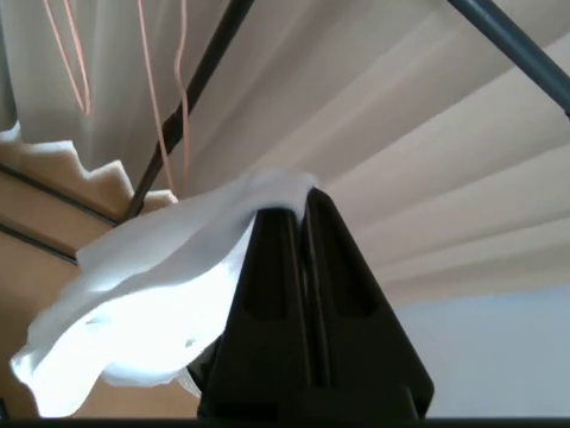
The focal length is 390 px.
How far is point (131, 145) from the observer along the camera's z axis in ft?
3.813

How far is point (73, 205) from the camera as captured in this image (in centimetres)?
122.1

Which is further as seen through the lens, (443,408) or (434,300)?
(434,300)

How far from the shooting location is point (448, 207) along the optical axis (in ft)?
2.908

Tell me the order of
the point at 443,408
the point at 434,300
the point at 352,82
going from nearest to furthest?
the point at 352,82, the point at 443,408, the point at 434,300

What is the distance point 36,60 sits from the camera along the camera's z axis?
0.835m

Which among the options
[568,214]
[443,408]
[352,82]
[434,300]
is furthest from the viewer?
[434,300]

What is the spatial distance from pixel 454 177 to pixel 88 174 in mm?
1118

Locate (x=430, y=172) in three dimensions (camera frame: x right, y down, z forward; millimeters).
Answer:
(297, -83, 805)

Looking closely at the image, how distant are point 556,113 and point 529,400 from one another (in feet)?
2.288

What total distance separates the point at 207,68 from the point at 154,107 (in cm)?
49.2

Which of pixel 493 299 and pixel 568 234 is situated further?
pixel 493 299

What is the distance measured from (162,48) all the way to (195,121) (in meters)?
0.214

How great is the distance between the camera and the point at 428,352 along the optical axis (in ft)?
4.039

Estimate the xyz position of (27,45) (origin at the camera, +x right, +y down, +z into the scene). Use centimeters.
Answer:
(-54.9, -35.9, 79.4)

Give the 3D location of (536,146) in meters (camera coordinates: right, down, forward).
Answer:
(0.419, -0.112, 0.662)

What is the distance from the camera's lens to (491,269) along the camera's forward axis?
1064mm

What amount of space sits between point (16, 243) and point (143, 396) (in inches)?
23.72

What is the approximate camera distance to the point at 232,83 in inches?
32.60

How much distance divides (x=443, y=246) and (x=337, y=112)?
0.525 meters

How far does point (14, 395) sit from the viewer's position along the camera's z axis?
1006 millimetres

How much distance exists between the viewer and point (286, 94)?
2.482 ft

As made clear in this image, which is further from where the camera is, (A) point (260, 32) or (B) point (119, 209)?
(B) point (119, 209)
